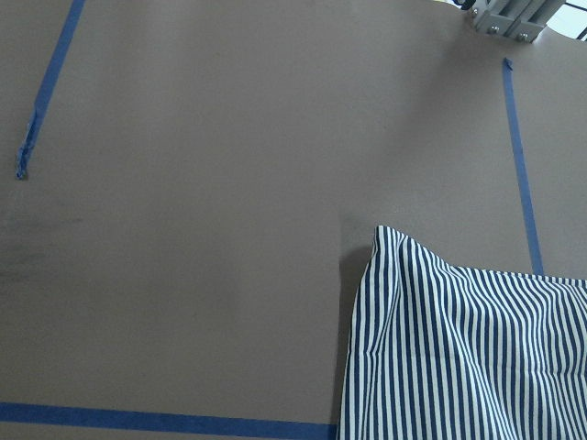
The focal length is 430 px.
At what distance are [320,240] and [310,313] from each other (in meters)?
0.055

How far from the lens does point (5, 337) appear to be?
0.256 metres

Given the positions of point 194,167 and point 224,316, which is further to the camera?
point 194,167

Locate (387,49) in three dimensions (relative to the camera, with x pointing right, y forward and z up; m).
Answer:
(0.088, 0.403, 0.164)

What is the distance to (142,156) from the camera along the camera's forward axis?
0.316 meters

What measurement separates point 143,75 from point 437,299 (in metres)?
0.285

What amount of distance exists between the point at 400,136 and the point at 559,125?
0.548 feet

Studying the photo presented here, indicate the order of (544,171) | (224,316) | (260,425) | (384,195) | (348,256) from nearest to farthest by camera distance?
1. (260,425)
2. (224,316)
3. (348,256)
4. (384,195)
5. (544,171)

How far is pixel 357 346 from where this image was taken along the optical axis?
0.290 meters

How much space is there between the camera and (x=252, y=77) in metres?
0.362

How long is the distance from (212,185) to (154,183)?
0.135 feet

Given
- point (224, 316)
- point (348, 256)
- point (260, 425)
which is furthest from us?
point (348, 256)

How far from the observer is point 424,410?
0.281 m

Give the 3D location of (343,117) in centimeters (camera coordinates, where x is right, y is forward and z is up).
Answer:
(4.2, 36.4, 8.9)

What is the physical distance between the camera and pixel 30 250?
277mm

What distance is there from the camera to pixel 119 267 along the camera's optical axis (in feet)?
0.931

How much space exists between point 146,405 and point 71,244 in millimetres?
116

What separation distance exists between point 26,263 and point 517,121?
419mm

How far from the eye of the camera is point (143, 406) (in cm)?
25.6

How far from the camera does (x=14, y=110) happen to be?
311 mm

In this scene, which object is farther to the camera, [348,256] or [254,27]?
[254,27]

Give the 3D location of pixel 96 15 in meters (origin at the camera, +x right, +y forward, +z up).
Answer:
(-0.165, 0.357, 0.174)

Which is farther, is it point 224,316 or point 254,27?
point 254,27
